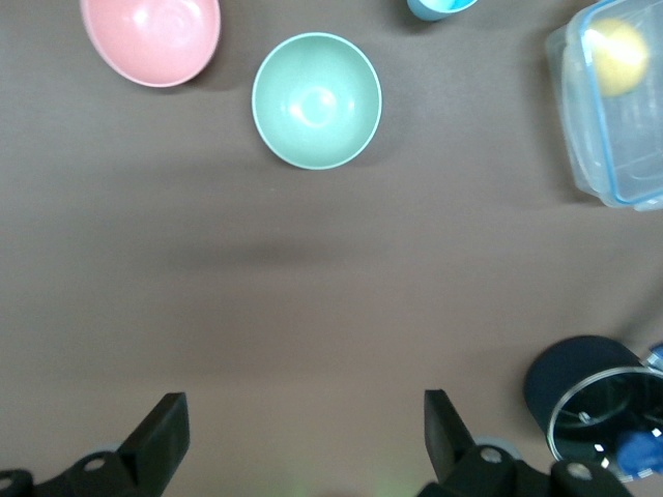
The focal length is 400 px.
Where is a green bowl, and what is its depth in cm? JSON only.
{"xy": [316, 100], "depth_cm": 46.2}
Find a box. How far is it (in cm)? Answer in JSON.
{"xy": [611, 105], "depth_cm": 43.1}
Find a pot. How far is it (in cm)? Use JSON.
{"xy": [584, 408], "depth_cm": 52.5}
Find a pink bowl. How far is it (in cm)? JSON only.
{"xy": [152, 38], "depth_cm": 44.1}
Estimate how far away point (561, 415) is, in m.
0.529
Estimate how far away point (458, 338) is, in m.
0.557
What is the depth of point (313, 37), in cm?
41.1
